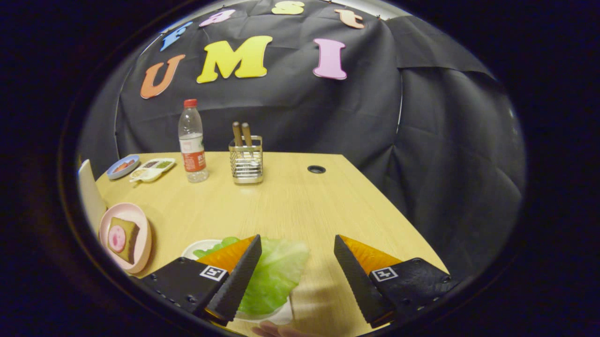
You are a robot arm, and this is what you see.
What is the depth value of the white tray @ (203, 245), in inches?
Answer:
Estimated at 6.0 inches.
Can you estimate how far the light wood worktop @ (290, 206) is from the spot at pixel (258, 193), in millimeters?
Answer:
About 84 millimeters apart.
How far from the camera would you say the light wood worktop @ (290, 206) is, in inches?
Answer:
Looks like 11.5 inches.
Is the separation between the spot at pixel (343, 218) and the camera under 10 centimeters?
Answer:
no
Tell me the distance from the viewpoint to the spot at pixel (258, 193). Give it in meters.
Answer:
The depth is 0.321 meters.
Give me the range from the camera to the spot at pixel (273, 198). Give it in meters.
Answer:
0.309 meters.
